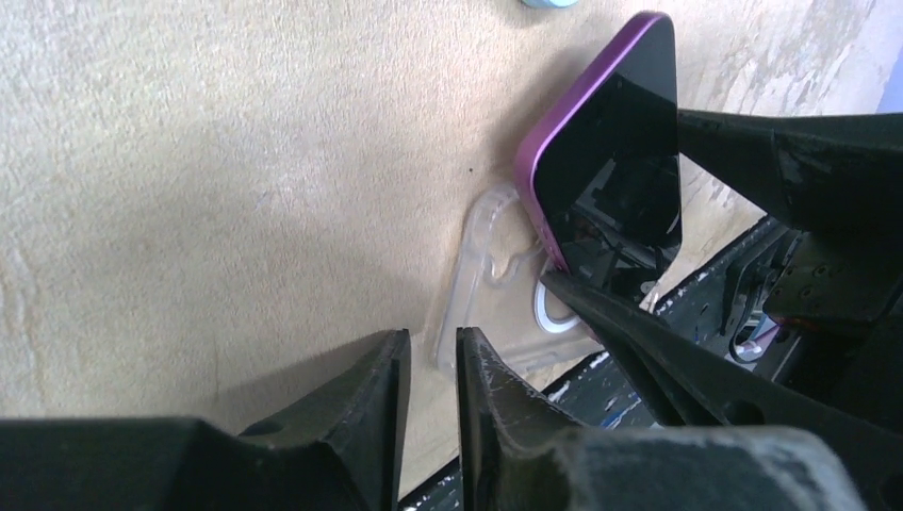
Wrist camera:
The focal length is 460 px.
Input: Does reaching the purple-edged phone located at x=596, y=172 mean moving the hand left or right?
Output: right
Input: Does the TCP fall short of the purple-edged phone located at x=596, y=172 after 3 inches along its heading? Return a boolean.
Output: false
